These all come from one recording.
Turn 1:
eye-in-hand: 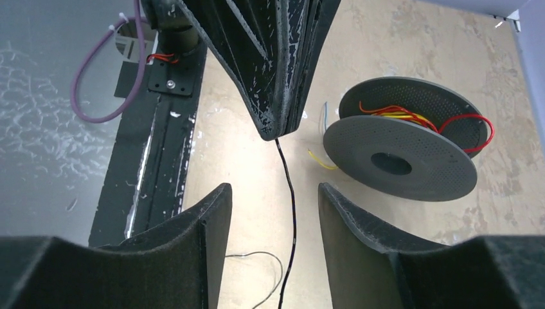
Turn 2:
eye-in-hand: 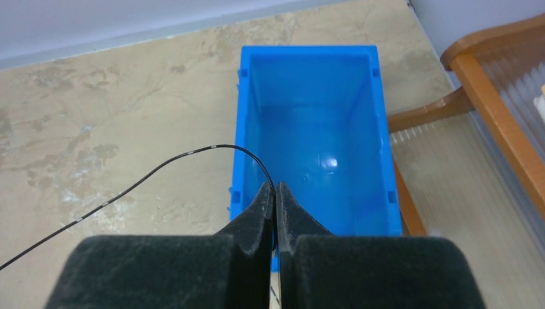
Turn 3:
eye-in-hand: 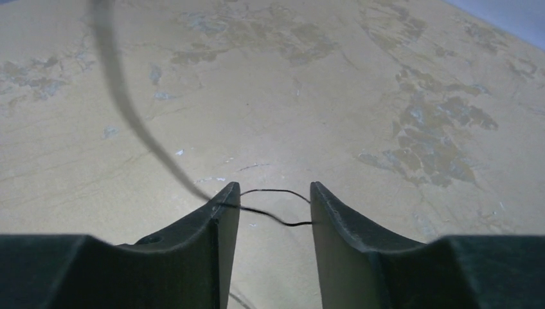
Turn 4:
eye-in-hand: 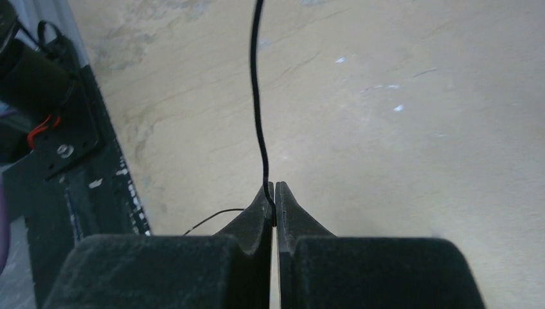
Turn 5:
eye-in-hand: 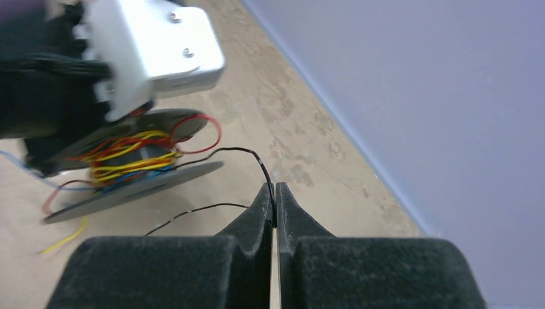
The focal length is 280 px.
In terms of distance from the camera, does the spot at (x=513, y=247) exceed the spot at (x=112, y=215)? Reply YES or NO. YES
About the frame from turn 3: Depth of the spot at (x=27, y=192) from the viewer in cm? I'd say 26 cm.
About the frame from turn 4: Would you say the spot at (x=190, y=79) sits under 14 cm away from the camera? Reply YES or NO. NO
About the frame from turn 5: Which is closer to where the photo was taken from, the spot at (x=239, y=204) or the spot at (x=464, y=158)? The spot at (x=239, y=204) is the nearer one.
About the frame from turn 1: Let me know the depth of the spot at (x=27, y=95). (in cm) It's 41 cm away.
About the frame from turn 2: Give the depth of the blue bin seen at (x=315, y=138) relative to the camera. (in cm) About 39 cm from the camera.
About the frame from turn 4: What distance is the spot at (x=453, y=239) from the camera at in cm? That's 18 cm.
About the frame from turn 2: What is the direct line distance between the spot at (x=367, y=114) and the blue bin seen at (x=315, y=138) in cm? roughly 10 cm
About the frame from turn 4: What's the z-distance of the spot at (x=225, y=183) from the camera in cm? Around 24 cm.
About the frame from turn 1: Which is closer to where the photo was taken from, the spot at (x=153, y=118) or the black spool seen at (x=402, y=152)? The black spool seen at (x=402, y=152) is closer to the camera.
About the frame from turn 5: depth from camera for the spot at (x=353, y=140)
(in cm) 71 cm or so.
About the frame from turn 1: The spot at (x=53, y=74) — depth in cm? That's 42 cm.
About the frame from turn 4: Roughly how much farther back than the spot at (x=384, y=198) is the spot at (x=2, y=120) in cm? Estimated 10 cm.
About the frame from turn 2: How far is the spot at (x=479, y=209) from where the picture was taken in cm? Looks like 36 cm.
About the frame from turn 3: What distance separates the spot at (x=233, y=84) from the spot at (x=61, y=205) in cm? Close to 21 cm.
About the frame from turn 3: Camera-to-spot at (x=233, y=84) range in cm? That's 34 cm.
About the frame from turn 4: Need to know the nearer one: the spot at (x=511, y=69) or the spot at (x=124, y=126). The spot at (x=511, y=69) is nearer.
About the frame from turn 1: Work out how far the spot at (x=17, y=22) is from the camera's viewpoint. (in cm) It's 44 cm away.
